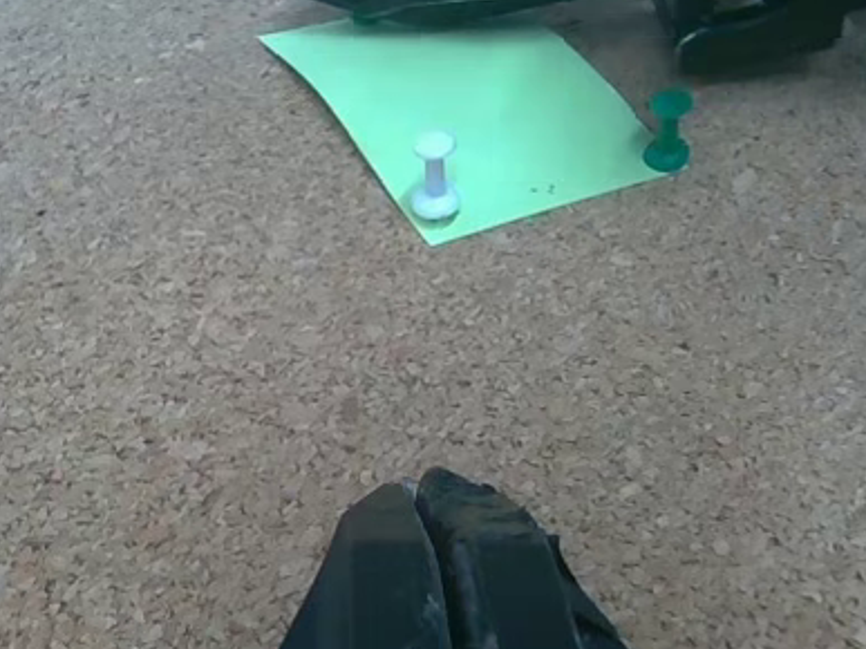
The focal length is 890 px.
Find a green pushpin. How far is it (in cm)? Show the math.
Location: (670, 153)
Edge pixels: (664, 171), (671, 91)
Apparent size = sqrt((671 - 664)**2 + (171 - 91)**2) = 80 px
True size ~ 1.3 cm
Depth = focal length * true size / apparent size = 890 * 1.3 / 80 = 14.5 cm
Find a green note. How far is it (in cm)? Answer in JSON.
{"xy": [551, 139], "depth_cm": 16.1}
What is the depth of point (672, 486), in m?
0.112
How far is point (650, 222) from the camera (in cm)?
14.6
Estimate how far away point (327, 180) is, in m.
0.153
